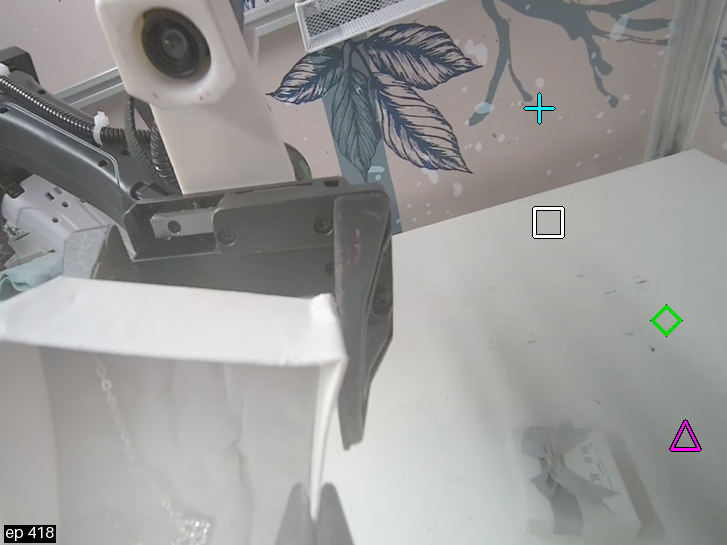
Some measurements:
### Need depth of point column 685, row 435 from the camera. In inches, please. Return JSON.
{"result_in": 14.6}

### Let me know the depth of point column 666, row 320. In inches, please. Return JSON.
{"result_in": 18.2}

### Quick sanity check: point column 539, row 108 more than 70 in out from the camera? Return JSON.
{"result": false}

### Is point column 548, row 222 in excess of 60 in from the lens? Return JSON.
{"result": false}

